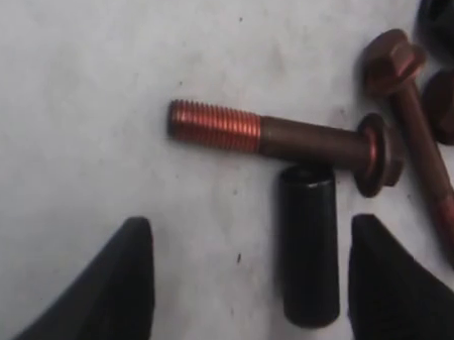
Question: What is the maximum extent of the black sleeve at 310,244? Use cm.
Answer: about 4.2 cm

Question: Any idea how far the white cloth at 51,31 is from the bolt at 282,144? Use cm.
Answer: about 6.2 cm

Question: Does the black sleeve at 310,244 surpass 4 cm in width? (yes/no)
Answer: no

